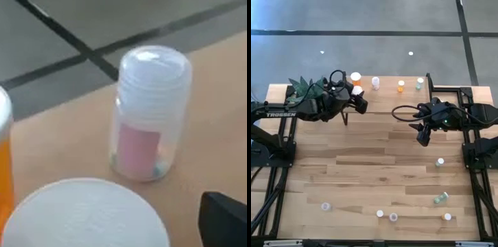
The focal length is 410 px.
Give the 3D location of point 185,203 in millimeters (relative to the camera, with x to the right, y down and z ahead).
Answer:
(30, 39, 207)

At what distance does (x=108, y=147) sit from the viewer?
0.233 metres

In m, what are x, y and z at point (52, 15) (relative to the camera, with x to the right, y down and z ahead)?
(-0.442, -0.661, 2.513)

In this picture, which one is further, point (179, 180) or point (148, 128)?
point (179, 180)

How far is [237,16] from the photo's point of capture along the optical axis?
2.629 m

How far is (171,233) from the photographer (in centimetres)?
19.2

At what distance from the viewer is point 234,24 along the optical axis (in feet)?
8.342

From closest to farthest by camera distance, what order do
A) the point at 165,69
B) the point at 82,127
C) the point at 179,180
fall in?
the point at 165,69 < the point at 179,180 < the point at 82,127

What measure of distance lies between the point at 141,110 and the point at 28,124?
0.085 meters

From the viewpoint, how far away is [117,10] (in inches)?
102.66

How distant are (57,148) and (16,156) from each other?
2.3 cm

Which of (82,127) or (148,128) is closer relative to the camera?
(148,128)

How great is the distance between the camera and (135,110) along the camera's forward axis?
7.39 inches

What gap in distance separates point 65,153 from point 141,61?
0.071m

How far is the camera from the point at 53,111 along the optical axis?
252 millimetres

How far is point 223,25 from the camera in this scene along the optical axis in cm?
252.3

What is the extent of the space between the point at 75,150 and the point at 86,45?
2106 millimetres

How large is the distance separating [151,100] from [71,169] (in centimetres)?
6.2

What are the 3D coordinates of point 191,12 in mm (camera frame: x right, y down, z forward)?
(411, -689, 2649)

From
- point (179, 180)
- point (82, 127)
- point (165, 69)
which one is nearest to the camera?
point (165, 69)

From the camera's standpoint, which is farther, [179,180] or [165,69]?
[179,180]

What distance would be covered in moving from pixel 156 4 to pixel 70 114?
2.579 meters

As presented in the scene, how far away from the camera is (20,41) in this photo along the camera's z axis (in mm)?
2272
